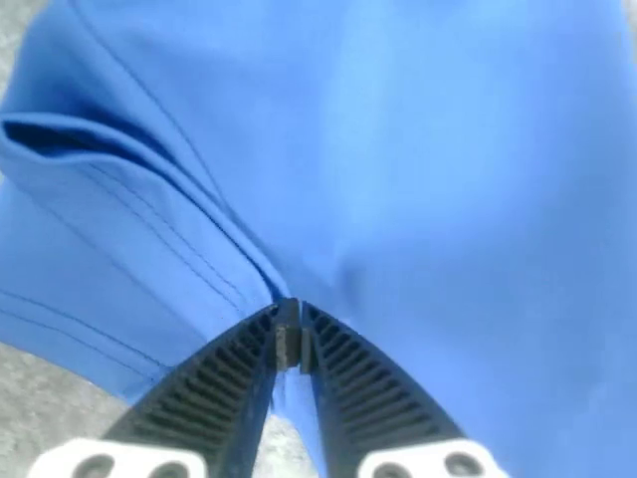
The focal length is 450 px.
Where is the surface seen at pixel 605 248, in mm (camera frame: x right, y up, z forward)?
(88, -3, 142)

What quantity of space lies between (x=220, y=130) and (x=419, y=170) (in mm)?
57

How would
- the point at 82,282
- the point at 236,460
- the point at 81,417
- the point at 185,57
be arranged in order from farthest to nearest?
the point at 81,417, the point at 82,282, the point at 185,57, the point at 236,460

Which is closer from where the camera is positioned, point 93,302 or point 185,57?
point 185,57

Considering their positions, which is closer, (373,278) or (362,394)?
(362,394)

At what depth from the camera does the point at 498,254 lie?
0.14m

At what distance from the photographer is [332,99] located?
4.75 inches

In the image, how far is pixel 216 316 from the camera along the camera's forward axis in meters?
0.14

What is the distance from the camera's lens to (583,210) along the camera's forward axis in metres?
0.14

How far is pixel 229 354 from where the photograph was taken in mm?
104

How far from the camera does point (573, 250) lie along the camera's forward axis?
0.14 metres

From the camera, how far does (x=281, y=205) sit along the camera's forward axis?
0.13 m

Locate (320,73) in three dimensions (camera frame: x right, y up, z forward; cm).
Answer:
(-0.2, 4.4, 11.8)

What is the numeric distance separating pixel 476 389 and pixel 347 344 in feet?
0.25

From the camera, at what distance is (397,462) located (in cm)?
7.3

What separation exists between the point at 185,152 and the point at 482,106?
85 mm

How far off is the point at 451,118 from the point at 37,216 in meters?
0.12

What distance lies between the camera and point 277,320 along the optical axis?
0.12 meters

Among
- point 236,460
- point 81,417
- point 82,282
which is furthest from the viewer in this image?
point 81,417

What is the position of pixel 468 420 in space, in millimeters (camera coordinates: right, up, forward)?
(53, -68, 169)

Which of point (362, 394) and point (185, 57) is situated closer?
point (362, 394)

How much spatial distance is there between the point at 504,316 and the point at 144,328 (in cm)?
11.9

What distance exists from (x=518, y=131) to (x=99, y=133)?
11.7 cm
